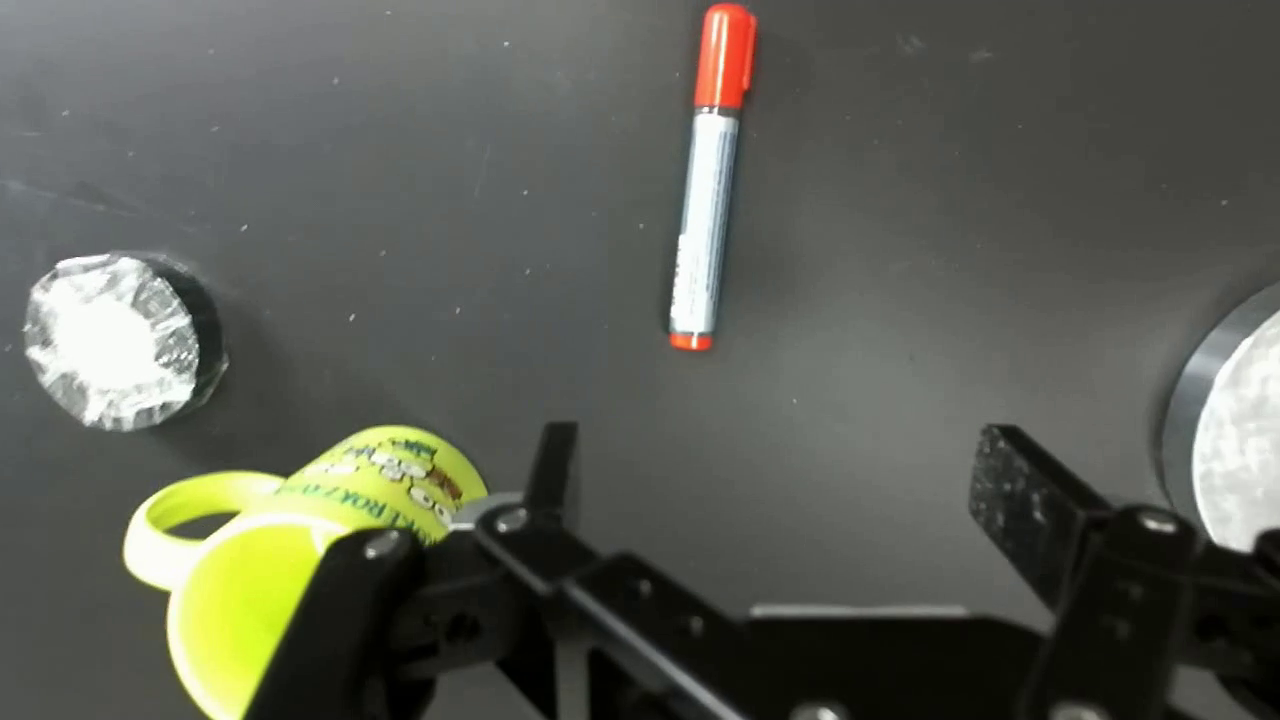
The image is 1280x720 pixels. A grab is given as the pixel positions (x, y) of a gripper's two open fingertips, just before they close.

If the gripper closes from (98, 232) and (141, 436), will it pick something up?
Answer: Yes

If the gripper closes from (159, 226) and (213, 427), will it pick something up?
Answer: No

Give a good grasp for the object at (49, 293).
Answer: [[126, 230], [143, 436]]

